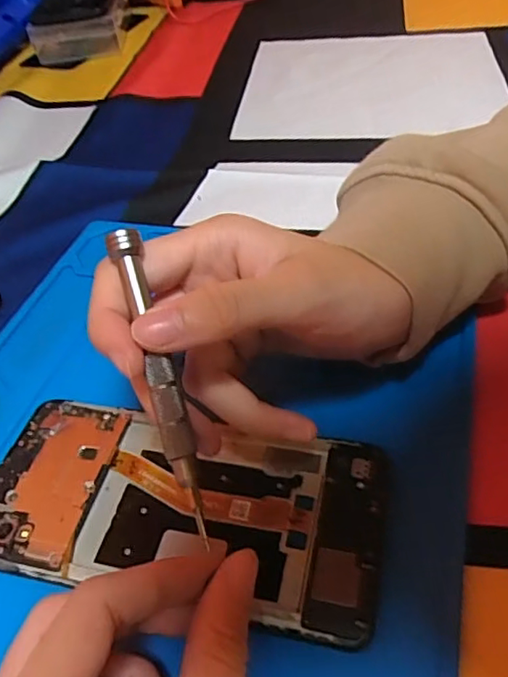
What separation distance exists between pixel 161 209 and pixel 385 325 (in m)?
0.207

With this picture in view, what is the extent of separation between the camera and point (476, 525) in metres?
0.204

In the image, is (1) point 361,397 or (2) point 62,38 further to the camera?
(2) point 62,38

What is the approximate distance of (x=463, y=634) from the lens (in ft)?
0.601

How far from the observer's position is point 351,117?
0.419 m

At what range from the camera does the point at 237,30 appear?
0.560m

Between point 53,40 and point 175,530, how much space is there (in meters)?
0.515

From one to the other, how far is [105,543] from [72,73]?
0.489 metres

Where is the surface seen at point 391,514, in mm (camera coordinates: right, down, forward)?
(48, 62, 203)

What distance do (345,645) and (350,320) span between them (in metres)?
0.101

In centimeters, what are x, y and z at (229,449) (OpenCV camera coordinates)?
(-1.0, 4.4, 23.0)

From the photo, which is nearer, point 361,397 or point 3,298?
point 361,397

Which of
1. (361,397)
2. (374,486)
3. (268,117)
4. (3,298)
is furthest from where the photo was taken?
(268,117)

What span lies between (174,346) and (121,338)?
1.6 cm

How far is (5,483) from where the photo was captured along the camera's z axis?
228 millimetres

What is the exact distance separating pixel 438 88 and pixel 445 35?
0.095 meters

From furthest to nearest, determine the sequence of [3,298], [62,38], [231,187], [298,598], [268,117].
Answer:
1. [62,38]
2. [268,117]
3. [231,187]
4. [3,298]
5. [298,598]

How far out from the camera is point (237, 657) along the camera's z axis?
15.8 cm

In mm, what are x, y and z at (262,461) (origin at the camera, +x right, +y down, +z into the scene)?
(3, 48, 226)

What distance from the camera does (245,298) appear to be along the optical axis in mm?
178

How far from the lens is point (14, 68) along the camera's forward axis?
1.812 feet

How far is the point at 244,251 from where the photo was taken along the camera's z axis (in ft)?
0.639

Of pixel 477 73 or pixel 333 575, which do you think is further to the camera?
pixel 477 73
